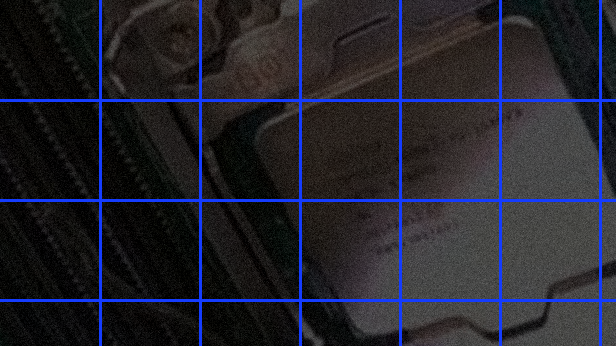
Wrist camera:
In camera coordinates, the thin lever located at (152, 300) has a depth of 0.169 meters.
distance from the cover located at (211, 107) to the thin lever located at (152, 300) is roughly 0.039 meters
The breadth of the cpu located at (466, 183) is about 0.043 meters.
